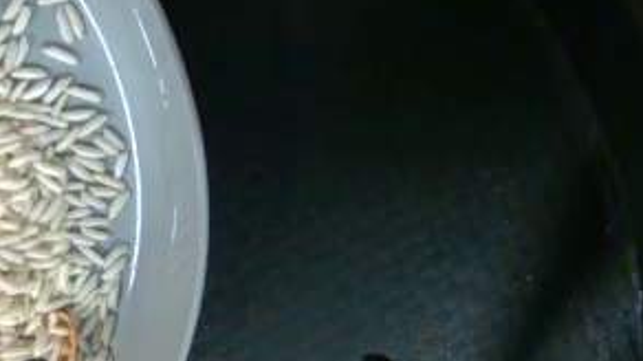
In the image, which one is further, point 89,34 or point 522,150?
point 522,150

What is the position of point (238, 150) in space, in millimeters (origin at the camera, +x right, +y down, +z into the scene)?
(-18, -6, 154)

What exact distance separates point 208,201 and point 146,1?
4.2 centimetres

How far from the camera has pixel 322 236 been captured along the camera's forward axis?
16.4 cm

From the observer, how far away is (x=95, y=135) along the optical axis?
0.447 ft

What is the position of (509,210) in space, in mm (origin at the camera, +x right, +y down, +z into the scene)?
(43, 7, 176)

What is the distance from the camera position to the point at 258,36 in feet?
0.490

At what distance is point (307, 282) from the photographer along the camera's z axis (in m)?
0.166

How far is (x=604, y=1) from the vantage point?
167 mm

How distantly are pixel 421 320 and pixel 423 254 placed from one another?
0.053 ft

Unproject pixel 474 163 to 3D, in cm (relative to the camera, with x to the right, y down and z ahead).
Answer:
(3.4, -0.4, 17.0)

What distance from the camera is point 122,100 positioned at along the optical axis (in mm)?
137

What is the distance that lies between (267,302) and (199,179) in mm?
37

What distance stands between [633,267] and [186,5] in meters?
0.125

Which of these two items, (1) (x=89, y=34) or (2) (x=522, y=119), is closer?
(1) (x=89, y=34)

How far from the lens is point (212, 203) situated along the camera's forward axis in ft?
0.508

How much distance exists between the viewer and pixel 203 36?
0.146 meters

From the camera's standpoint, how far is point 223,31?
14.7cm

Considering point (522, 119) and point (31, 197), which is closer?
point (31, 197)

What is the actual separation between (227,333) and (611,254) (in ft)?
0.310

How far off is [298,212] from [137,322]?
1.67 inches
